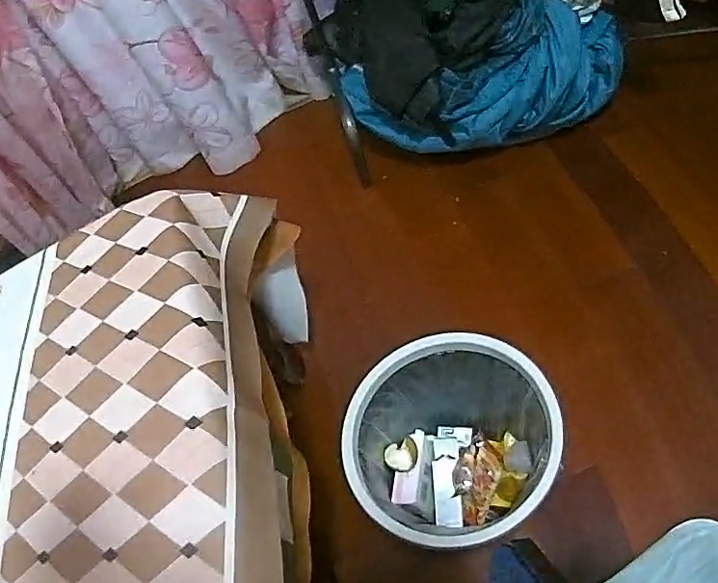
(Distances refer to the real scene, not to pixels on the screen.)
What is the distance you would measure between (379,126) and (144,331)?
2.437 feet

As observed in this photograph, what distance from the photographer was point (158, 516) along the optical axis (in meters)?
0.472

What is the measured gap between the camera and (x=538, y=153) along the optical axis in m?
1.191

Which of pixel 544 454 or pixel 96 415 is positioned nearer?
pixel 96 415

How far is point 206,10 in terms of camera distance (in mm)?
1177

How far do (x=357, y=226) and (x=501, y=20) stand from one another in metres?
0.507

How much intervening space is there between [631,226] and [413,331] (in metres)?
0.468

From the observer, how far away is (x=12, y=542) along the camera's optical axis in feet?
1.596

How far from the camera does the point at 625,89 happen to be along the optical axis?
4.089 feet

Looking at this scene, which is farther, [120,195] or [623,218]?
[120,195]

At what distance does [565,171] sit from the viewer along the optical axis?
114.9 cm

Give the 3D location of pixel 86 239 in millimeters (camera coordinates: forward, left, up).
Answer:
(716, 349, 75)

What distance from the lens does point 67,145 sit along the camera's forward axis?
1.211 m

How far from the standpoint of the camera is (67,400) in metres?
0.572

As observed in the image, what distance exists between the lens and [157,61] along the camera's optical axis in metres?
1.136

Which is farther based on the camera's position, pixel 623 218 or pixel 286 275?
pixel 623 218

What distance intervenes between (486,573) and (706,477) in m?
0.374

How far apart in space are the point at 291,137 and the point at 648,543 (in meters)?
1.148

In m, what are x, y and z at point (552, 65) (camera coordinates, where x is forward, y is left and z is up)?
(1.050, -0.385, 0.437)

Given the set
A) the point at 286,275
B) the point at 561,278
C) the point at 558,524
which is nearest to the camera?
the point at 558,524

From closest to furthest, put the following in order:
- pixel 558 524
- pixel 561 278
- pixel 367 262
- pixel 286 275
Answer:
pixel 558 524 < pixel 286 275 < pixel 561 278 < pixel 367 262

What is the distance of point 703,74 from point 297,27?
0.988 metres

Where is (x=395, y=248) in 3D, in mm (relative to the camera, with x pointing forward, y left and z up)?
(1142, -71, 83)
